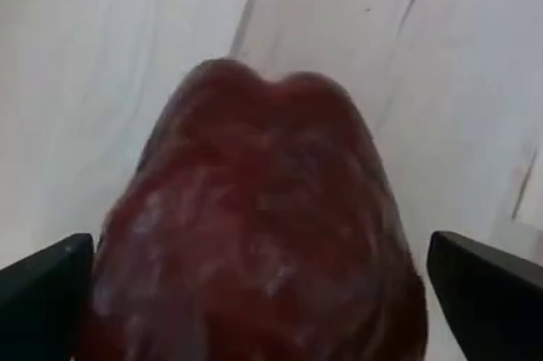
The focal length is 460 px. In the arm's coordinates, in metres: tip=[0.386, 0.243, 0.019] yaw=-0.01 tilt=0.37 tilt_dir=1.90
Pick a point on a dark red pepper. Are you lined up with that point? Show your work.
Dark red pepper: pixel (253, 253)
Spot straight below the gripper: (270, 252)
Error right in the picture: about -0.001 m
Error up in the picture: about 0.007 m
Picture right, in the arm's axes = (cos(yaw), sin(yaw)) = (cos(-0.01), sin(-0.01)) = (1.000, -0.010)
Picture up, in the arm's axes = (-sin(yaw), cos(yaw)) = (0.010, 1.000)
Move = error right * picture right + error up * picture up = -0.001 * (1.000, -0.010) + 0.007 * (0.010, 1.000) = (-0.001, 0.007) m
Target = tip + move = (0.386, 0.243) + (-0.001, 0.007) = (0.385, 0.250) m
Length of the move = sqrt((-0.001)^2 + 0.007^2) = 0.007 m
Lined up (within 0.02 m)? 0.007 < 0.02, so yes
